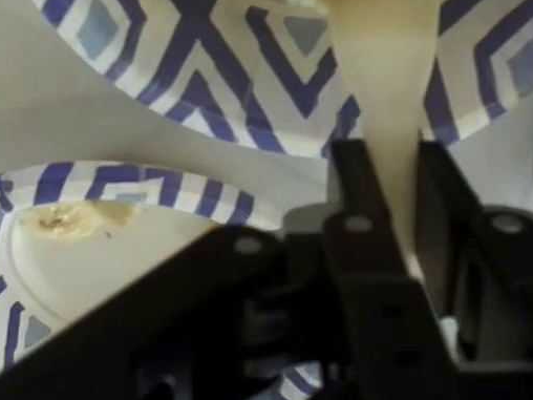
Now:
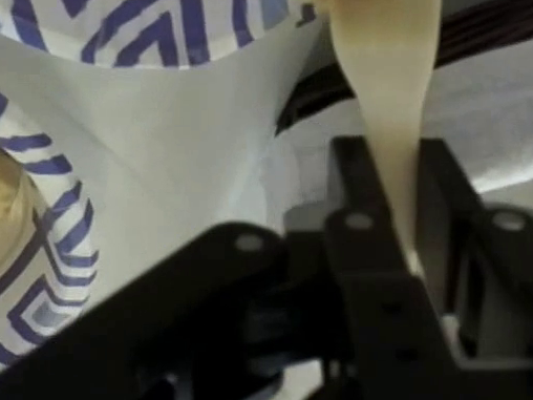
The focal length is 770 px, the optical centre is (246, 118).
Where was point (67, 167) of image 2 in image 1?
hidden
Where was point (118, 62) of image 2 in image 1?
hidden
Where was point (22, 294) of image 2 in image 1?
hidden
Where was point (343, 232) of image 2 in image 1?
on the gripper
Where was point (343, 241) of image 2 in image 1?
on the gripper
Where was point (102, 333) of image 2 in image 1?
on the gripper
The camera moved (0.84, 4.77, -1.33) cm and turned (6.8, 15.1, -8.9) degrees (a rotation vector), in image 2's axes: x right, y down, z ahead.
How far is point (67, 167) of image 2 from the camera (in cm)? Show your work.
Same point in image 1: hidden, so can't triangulate
Depth by eye: about 23.0 cm
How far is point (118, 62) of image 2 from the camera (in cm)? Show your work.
Same point in image 1: hidden, so can't triangulate
Depth by eye: about 20.7 cm
